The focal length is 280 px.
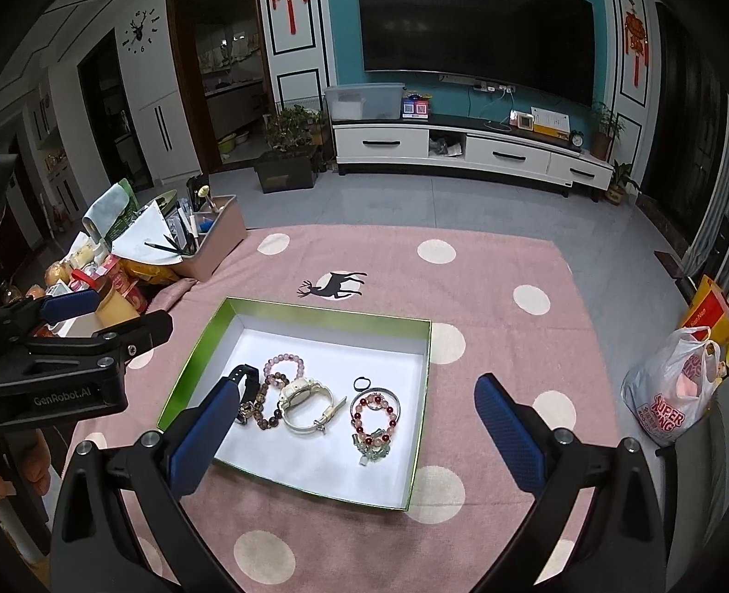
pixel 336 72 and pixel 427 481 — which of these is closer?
pixel 427 481

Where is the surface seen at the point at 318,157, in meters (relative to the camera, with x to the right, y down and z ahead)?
(-0.311, -0.950, 1.767)

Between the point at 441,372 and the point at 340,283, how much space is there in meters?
0.220

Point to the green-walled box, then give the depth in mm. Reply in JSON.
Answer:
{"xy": [317, 312], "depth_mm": 339}

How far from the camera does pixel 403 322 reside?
0.320m

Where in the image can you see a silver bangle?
(377,399)

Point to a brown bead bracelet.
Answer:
[266, 406]

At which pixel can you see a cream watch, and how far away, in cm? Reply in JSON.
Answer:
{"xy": [303, 403], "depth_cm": 32.4}

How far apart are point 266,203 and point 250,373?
1.577 m

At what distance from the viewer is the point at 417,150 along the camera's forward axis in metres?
1.600

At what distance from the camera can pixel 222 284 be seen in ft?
1.591

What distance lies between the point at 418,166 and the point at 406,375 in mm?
1720

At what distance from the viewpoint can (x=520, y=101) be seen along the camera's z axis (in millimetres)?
1404

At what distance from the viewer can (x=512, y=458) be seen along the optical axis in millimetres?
75

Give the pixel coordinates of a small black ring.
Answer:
(361,382)

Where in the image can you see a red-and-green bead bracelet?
(374, 435)

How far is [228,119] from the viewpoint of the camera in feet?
8.206

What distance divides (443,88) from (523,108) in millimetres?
595

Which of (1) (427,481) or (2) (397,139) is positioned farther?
(2) (397,139)

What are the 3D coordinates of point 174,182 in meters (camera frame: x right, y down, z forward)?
(-1.957, -1.185, 2.282)

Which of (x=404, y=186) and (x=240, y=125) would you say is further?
(x=240, y=125)

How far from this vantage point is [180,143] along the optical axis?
1967 mm

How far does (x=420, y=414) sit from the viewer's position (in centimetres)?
25.8
